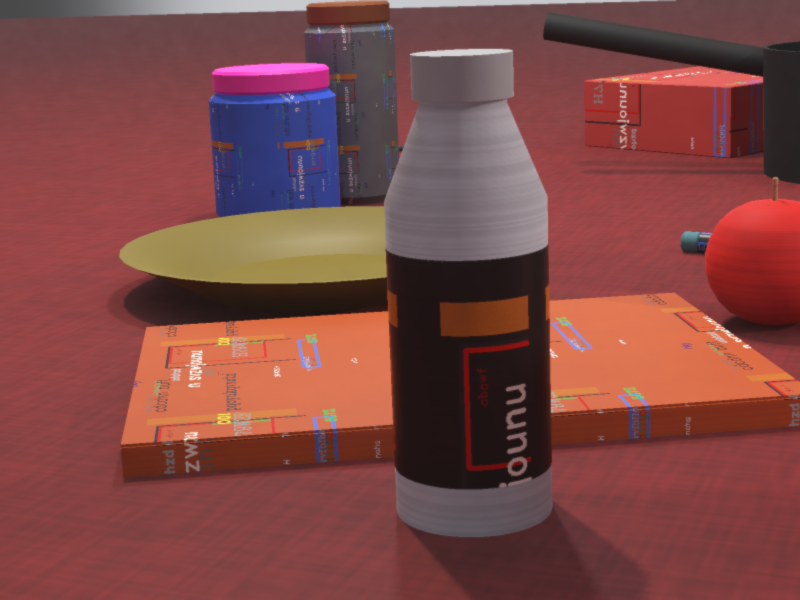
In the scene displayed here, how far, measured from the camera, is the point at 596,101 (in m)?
1.28

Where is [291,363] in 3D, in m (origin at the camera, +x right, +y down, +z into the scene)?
(-0.044, 0.026, 0.581)

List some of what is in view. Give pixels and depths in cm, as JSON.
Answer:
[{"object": "book", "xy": [346, 391], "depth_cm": 54.0}, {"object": "jar", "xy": [273, 138], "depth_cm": 93.6}]

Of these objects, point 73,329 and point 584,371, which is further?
point 73,329

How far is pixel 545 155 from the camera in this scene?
125.2 centimetres

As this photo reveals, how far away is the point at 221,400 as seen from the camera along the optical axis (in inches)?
21.06

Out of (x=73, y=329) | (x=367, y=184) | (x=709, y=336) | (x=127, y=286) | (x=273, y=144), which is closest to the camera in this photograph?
(x=709, y=336)

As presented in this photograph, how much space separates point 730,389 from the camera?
0.52 m

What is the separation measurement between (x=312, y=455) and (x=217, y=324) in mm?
167

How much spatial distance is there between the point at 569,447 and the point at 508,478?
8.2 cm

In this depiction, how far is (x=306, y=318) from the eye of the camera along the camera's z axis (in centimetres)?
65.5

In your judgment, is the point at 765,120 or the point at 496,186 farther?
the point at 765,120

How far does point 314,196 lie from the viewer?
95.4cm

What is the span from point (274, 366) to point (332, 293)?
117 mm

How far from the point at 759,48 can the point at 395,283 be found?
0.74 meters

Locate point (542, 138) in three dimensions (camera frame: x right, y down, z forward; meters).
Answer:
(0.136, -0.154, 1.371)

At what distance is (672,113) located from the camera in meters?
1.22

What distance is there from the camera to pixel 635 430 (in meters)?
0.51
